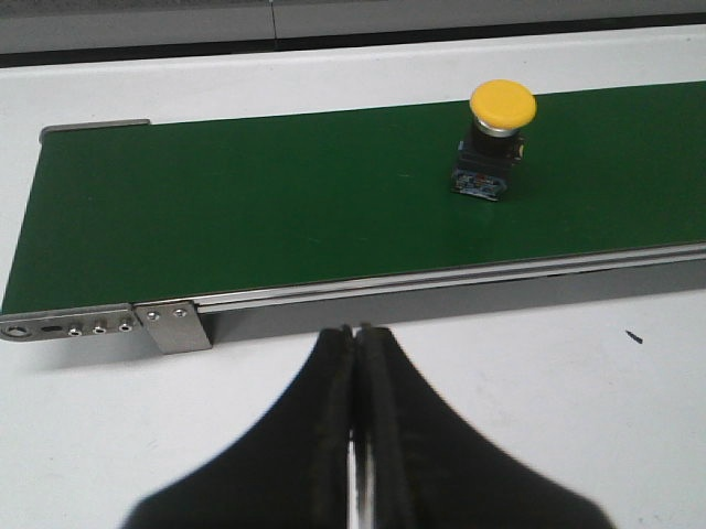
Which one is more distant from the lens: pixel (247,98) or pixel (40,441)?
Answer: Pixel (247,98)
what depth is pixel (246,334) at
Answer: 38 cm
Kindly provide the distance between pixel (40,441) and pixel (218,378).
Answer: 11 cm
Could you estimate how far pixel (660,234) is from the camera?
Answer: 35 cm
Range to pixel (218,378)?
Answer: 37 cm
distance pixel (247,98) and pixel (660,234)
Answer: 37 cm
